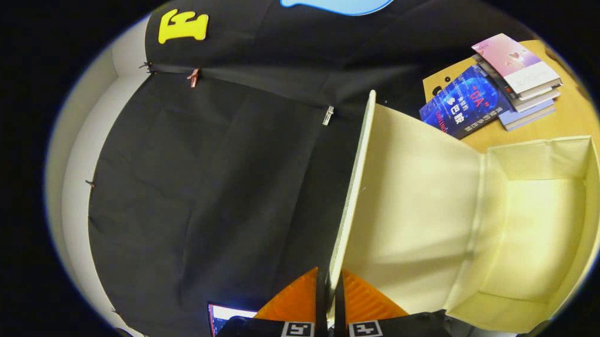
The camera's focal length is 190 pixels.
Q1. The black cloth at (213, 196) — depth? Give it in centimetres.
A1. approximately 71.6 centimetres

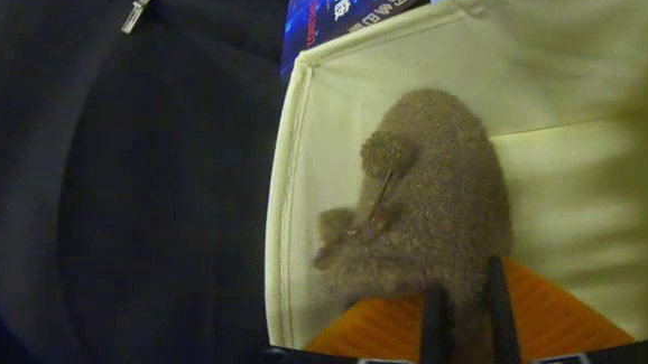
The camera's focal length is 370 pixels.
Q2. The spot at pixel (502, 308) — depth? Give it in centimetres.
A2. approximately 9.7 centimetres

